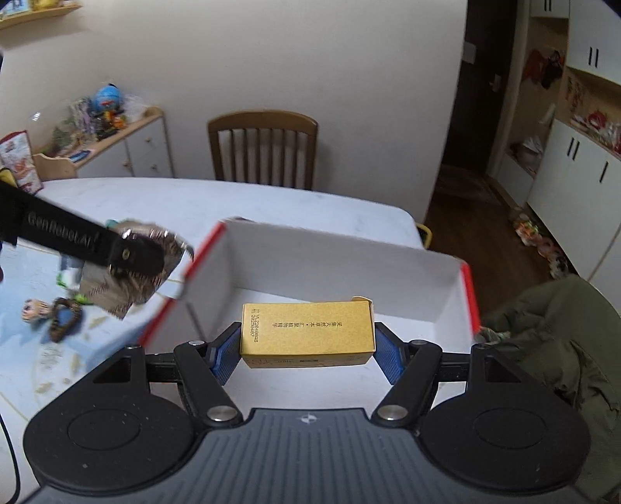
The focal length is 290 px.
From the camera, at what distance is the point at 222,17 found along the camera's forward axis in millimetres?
824

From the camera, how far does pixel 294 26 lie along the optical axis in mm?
847

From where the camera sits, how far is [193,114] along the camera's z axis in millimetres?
1122

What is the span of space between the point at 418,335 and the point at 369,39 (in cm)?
105.9

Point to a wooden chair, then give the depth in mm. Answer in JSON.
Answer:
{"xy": [264, 147], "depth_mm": 1130}

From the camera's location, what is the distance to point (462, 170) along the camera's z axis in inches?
101.49

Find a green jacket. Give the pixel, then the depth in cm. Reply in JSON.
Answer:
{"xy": [550, 337], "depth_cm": 41.7}

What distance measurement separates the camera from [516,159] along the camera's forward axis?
2040 mm

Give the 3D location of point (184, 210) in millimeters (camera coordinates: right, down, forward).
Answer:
(-239, -94, 526)

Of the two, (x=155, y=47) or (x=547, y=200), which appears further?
(x=547, y=200)

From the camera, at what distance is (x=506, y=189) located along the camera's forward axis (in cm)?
223.1

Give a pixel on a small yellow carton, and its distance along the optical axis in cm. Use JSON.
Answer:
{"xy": [306, 329], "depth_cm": 13.3}

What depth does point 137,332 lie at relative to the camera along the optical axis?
0.32m

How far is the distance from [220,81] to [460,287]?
1198 mm

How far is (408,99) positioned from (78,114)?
54.85 inches

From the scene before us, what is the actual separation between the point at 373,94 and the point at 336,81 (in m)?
0.16

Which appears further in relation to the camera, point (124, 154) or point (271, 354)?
point (124, 154)

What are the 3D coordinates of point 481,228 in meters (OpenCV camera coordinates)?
(1.276, -0.225, 1.861)

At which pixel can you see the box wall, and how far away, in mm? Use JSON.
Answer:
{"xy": [342, 264], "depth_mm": 322}

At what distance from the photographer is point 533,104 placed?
1.71 metres

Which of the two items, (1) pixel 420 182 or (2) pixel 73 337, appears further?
(1) pixel 420 182
